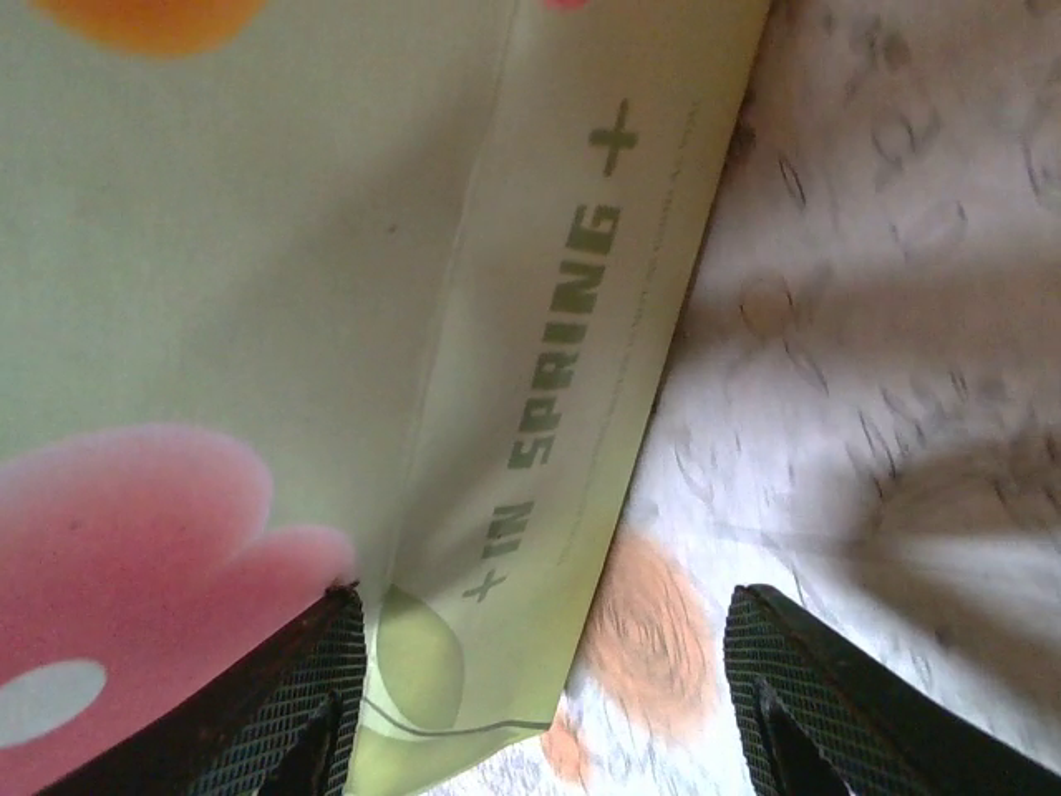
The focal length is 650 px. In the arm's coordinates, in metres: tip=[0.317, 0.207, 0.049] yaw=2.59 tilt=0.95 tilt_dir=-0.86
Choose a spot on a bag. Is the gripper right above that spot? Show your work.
Bag: at (498, 498)
Spot straight below the gripper: (697, 556)
Offset right in the picture ≈ -0.019 m
Offset up in the picture ≈ 0.013 m
Picture right, in the arm's axes = (cos(yaw), sin(yaw)) = (cos(2.59), sin(2.59)) = (-0.852, 0.524)
Picture up, in the arm's axes = (-sin(yaw), cos(yaw)) = (-0.524, -0.852)
Move = offset right × picture right + offset up × picture up = -0.019 × (-0.852, 0.524) + 0.013 × (-0.524, -0.852) = (0.009, -0.021) m
Goal = tip + move = (0.317, 0.207) + (0.009, -0.021) = (0.326, 0.186) m
Length of the move = √(0.009² + (-0.021)²) = 0.023 m
Lined up (within 0.02 m)? 0.023 ≥ 0.02, so no
